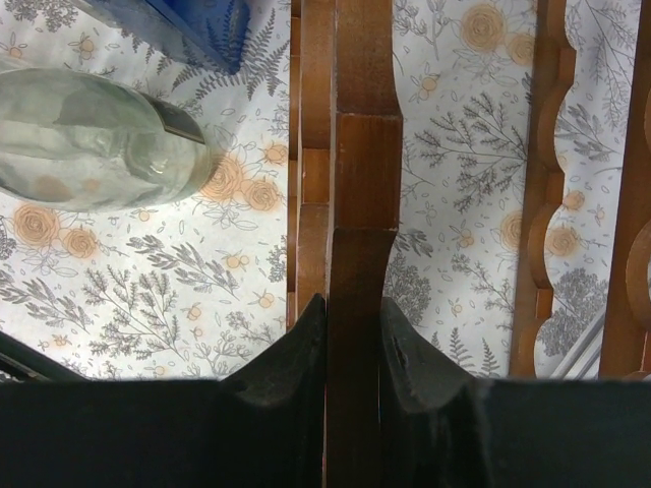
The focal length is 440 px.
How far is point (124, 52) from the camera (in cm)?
37.4
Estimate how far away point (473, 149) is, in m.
0.397
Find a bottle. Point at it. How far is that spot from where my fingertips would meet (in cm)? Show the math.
Where the fingertips would meet: at (356, 303), depth ≈ 14.9 cm
Bottle: at (54, 134), depth ≈ 20.8 cm
Ahead = object depth - fingertip depth = 20.8 - 14.9 = 5.9 cm
Right of the fingertips ≈ -14.5 cm
Down from the fingertips ≈ -7.3 cm
Total distance = sqrt(ahead^2 + right^2 + down^2) = sqrt(5.9^2 + (-14.5)^2 + (-7.3)^2) = 17.3 cm
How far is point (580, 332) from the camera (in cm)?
42.8
